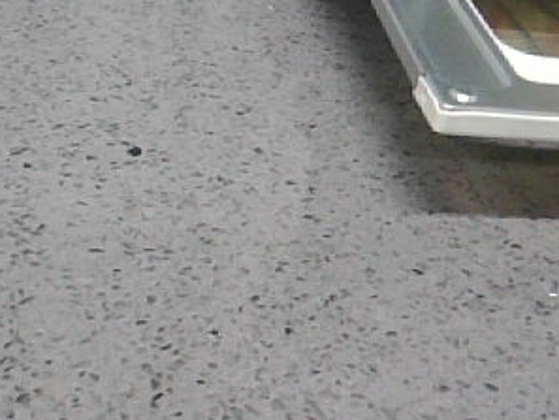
Prompt: At what distance from the camera does the point at x=262, y=270 appear? No need to be exact.
Response: Roughly 22 cm.

Prompt: please estimate depth for the point at x=305, y=247
No need to be exact.
Response: It's 23 cm away.

Prompt: Looking at this photo, what's the depth of the point at x=104, y=341? No need to be exact.
Response: Roughly 20 cm from the viewpoint.

Prompt: How far away from the viewer does the point at x=95, y=108 sit? No need to be exact.
Response: I'd estimate 28 cm.

Prompt: Determine whether the point at x=537, y=104 or the point at x=465, y=353 is closer to the camera.
Response: I'd say the point at x=465, y=353.

Prompt: Distance of the point at x=198, y=185 from camera < 60 cm? Write 1 for yes and 0 for no.
Response: 1

